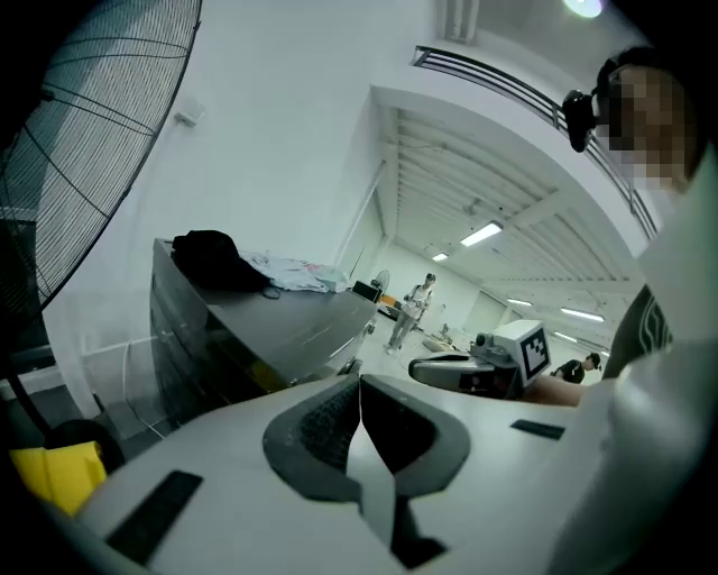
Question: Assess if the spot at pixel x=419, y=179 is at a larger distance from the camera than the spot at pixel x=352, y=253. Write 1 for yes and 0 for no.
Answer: 0

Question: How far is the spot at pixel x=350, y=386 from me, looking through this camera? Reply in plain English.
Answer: The depth of the spot at pixel x=350, y=386 is 0.10 meters.

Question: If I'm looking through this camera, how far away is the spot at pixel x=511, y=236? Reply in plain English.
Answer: The spot at pixel x=511, y=236 sits 2.32 meters from the camera.

